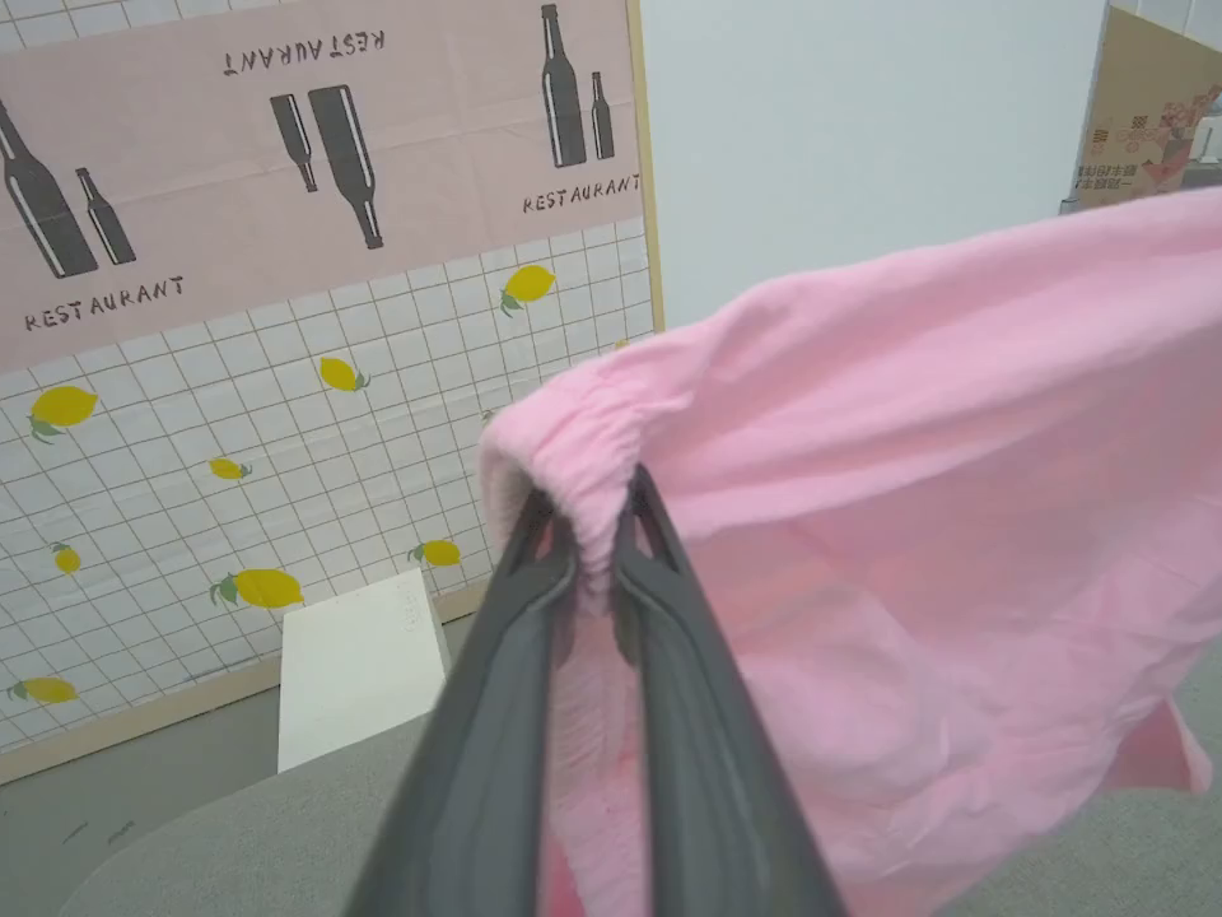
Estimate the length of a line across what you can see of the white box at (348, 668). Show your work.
Actual size ≈ 23.2 cm
Opposite edges: (280, 693), (442, 635)
Size in pixels = √((442 - 280)² + (693 - 635)²) = 172 px
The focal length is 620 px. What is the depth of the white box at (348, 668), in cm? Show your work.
Depth = focal length · actual size / size in pixels = 620 · 23.2 / 172 = 83.6 cm
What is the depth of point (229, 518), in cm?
86.6
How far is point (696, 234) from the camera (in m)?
1.124
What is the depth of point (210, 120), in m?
0.657
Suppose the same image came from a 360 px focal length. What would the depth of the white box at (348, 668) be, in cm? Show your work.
Depth = focal length · actual size / size in pixels = 360 · 23.2 / 172 = 48.6 cm
